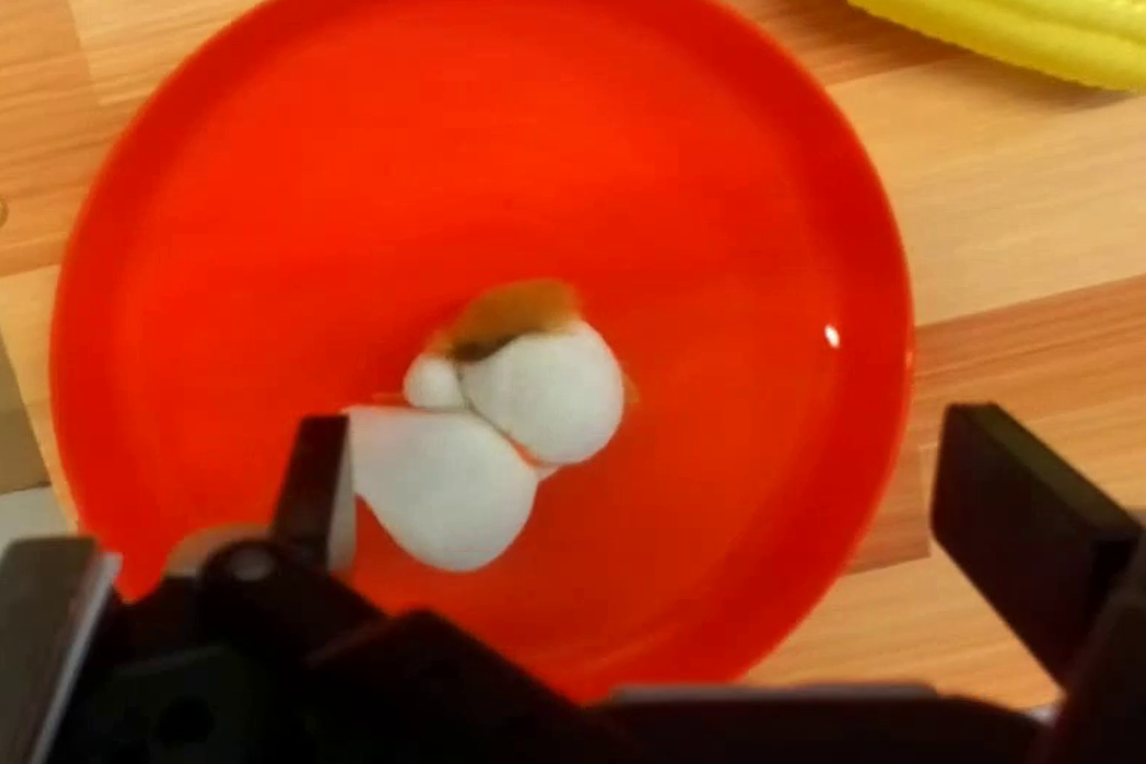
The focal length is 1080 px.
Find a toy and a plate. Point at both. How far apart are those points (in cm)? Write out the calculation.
Toy: at (453, 483), depth ≈ 23.8 cm
Plate: at (481, 139), depth ≈ 25.2 cm
Difference in the image plane ≈ 7.9 cm
Depth difference = 25.2 - 23.8 = 1.4 cm
Total distance = √(difference in the image plane² + depth difference²) = √(7.9² + 1.4²) = 8.0 cm
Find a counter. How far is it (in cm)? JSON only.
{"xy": [1129, 196], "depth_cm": 26.4}
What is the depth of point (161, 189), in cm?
24.9
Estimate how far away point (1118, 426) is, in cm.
27.9
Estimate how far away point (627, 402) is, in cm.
26.6
